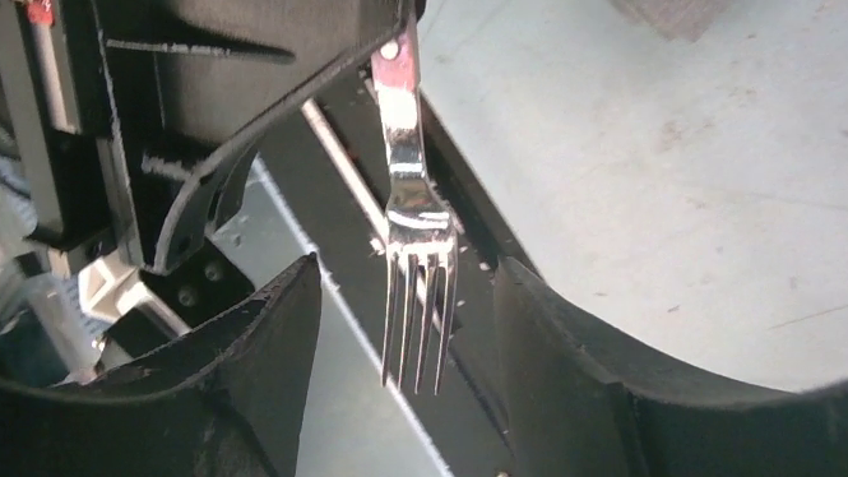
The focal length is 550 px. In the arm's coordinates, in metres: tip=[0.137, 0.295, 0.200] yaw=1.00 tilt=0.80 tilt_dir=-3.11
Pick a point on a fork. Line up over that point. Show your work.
Fork: pixel (424, 241)
Spot straight below the gripper: (431, 250)
Offset right in the image ~ -0.002 m
Offset up in the image ~ 0.003 m
Image right, in the arm's axes = (cos(yaw), sin(yaw)) = (cos(1.00), sin(1.00)) = (0.540, 0.841)
Image up, in the arm's axes = (-sin(yaw), cos(yaw)) = (-0.841, 0.540)
Move = offset right * image right + offset up * image up = -0.002 * (0.540, 0.841) + 0.003 * (-0.841, 0.540) = (-0.004, 0.000) m
New position = tip + move = (0.137, 0.295) + (-0.004, 0.000) = (0.133, 0.295) m
Length of the move = sqrt((-0.004)**2 + 0.000**2) = 0.004 m
Lined up to begin with (within 0.02 m)? 0.004 < 0.02, so yes
